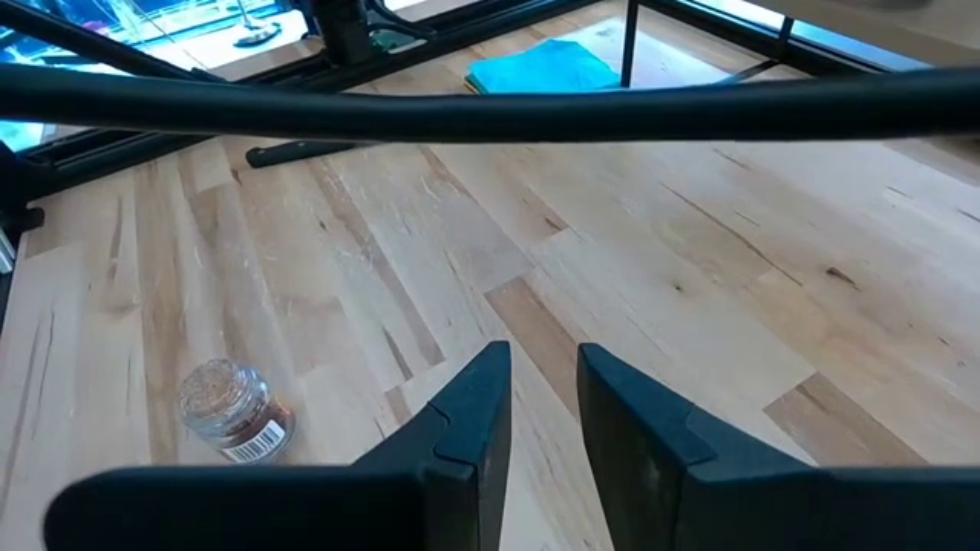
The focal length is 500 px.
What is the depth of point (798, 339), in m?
0.296
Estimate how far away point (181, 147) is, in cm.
52.1
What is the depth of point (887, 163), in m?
0.393
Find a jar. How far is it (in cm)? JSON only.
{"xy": [233, 412], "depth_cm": 24.6}
